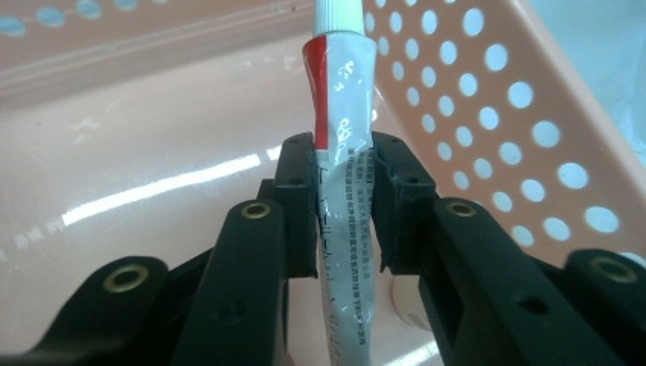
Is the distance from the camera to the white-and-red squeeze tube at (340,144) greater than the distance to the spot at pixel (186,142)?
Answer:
No
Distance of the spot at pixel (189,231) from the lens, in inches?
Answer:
6 inches
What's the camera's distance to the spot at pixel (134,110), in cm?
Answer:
16 centimeters
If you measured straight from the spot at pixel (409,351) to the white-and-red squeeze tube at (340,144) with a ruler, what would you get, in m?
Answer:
0.10 meters
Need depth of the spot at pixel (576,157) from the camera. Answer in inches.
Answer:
4 inches
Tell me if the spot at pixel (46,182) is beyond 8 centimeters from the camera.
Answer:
Yes
